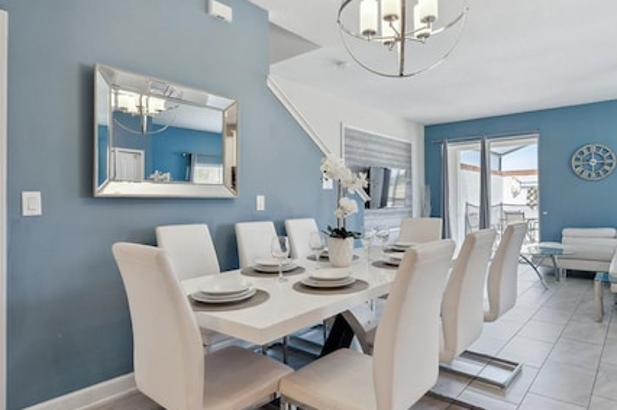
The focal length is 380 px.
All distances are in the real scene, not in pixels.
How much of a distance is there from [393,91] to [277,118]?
2.59 meters

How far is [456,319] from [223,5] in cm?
265

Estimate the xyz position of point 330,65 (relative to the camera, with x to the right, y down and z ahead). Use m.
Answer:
(0.27, -1.60, 4.36)

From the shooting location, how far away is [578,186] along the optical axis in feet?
19.2

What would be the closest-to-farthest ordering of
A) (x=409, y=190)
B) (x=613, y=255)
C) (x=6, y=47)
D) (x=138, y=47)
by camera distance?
(x=6, y=47) < (x=138, y=47) < (x=613, y=255) < (x=409, y=190)

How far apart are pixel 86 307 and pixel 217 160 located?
4.12 ft

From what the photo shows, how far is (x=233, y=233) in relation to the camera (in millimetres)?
2936

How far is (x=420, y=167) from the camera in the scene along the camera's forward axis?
291 inches

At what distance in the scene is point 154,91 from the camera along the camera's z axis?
7.87 feet

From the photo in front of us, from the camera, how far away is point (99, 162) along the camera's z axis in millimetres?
2149

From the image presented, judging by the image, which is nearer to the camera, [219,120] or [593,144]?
[219,120]

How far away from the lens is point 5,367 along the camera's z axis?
1882 mm

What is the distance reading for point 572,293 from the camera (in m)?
4.52

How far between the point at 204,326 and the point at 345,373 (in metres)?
0.59

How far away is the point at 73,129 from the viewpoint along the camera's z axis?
6.94 ft

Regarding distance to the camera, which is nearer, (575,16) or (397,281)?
(397,281)

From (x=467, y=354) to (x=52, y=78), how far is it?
316cm

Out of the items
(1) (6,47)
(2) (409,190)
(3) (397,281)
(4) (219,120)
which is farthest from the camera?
(2) (409,190)

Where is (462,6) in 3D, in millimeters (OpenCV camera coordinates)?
(1237, -1586, 2987)

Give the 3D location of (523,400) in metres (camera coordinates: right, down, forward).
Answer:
(1.24, 1.12, 2.13)

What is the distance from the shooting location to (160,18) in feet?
8.19

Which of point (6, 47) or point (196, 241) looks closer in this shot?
point (6, 47)

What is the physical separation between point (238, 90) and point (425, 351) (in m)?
2.34
